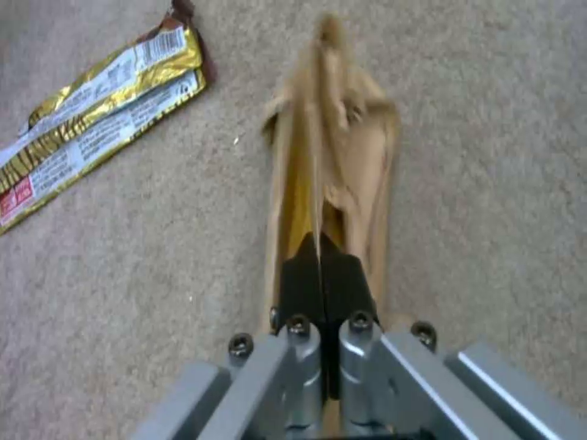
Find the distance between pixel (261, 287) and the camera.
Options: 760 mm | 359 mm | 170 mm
170 mm
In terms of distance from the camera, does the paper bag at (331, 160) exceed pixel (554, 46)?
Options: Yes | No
No
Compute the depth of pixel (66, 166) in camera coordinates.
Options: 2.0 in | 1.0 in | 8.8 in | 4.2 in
8.8 in
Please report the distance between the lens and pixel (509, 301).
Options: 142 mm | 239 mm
142 mm
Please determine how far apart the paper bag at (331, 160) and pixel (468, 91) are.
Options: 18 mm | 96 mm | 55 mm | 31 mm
96 mm
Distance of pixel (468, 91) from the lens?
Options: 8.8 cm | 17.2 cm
17.2 cm
